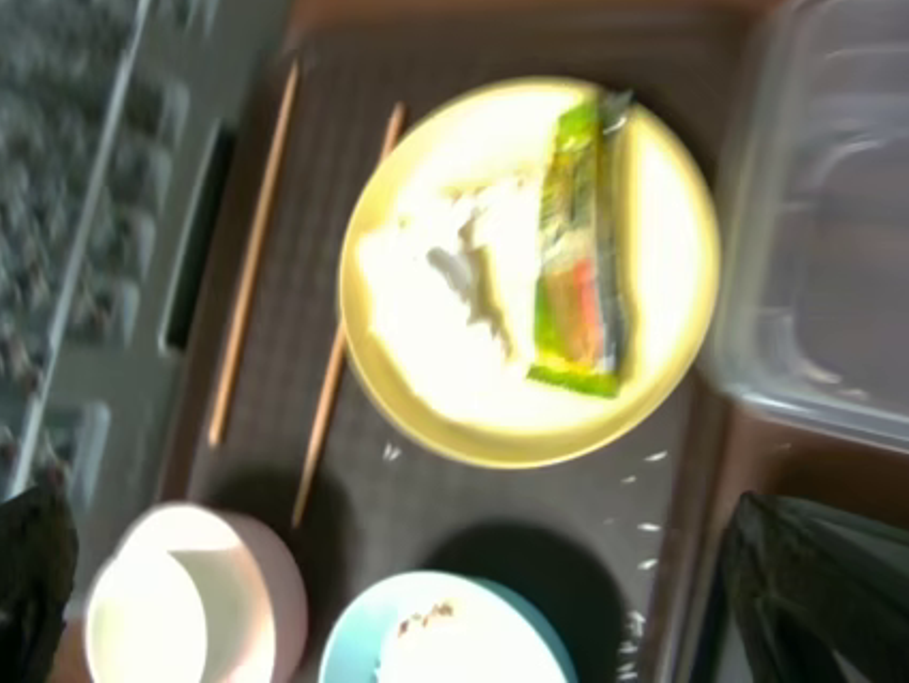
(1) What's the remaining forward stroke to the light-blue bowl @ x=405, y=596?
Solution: 165 millimetres.
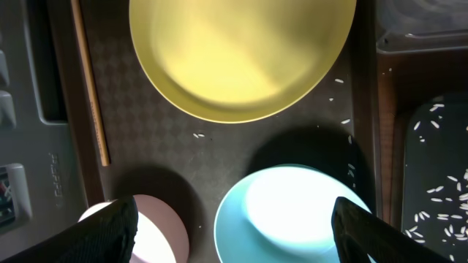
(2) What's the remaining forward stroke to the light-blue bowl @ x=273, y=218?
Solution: 95 millimetres.
